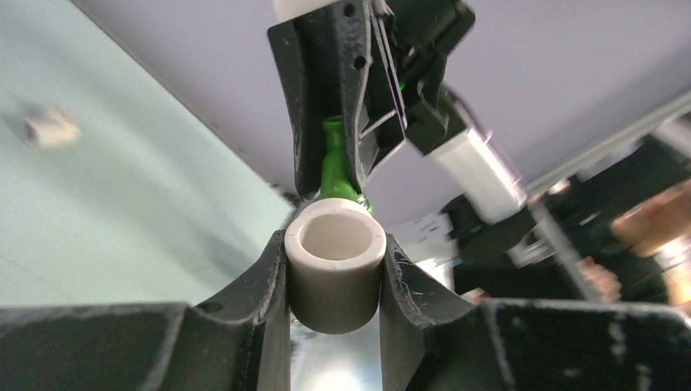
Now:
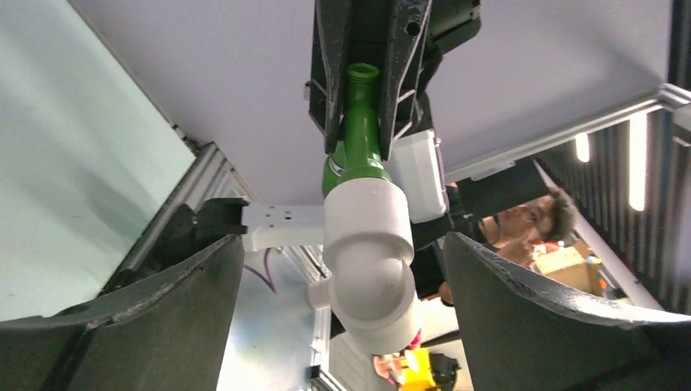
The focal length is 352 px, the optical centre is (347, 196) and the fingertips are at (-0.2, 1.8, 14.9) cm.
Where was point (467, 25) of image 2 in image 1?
[459, 22]
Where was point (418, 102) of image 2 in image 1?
[437, 111]
